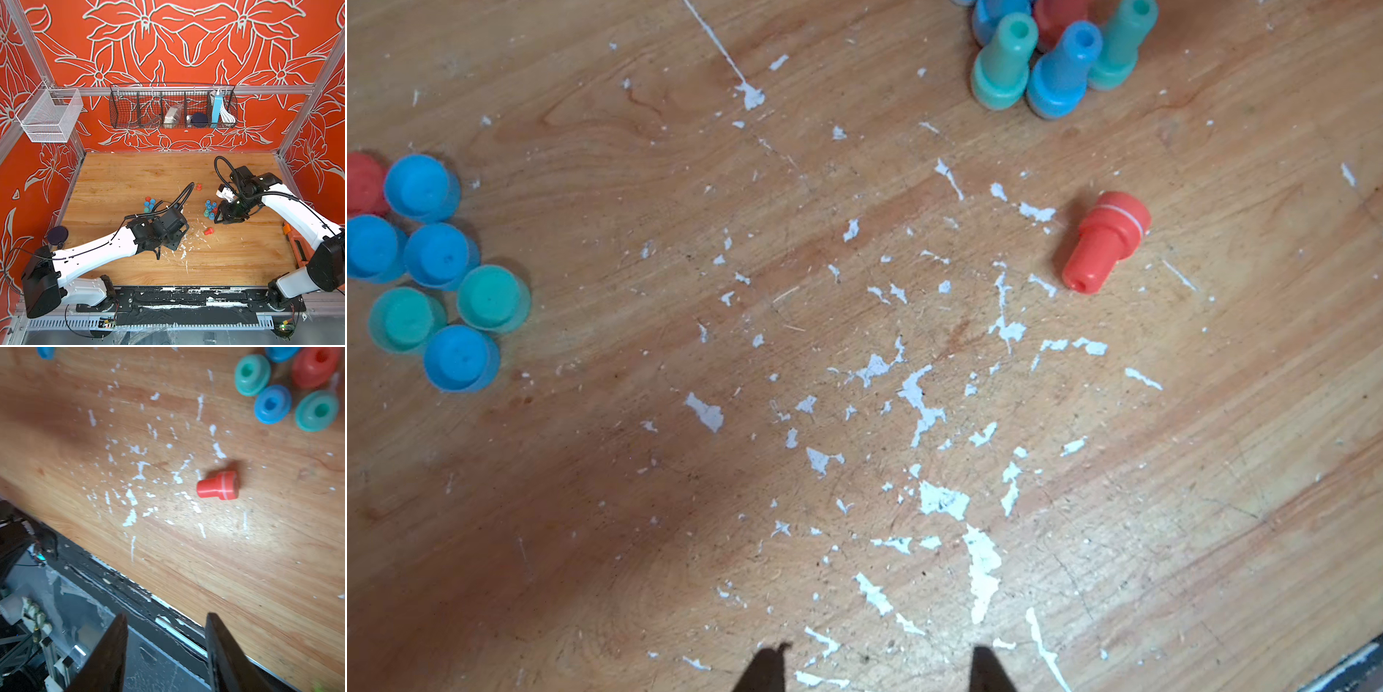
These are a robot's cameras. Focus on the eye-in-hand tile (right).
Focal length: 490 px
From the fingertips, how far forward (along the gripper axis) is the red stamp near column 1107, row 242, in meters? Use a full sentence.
Depth-wise, along the approach, the red stamp near column 1107, row 242 lies in front of the fingers by 0.161 meters.
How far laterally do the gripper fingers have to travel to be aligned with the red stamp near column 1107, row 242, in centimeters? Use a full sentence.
Measured sideways from the fingers, the position of the red stamp near column 1107, row 242 is 10.5 centimeters right.
